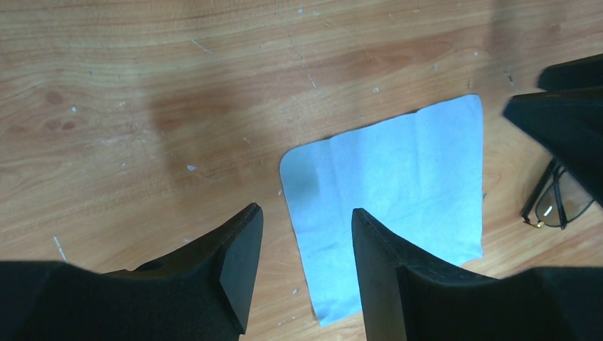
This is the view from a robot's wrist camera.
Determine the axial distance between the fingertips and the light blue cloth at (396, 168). The light blue cloth: 4.3 cm.
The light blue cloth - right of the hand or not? Yes
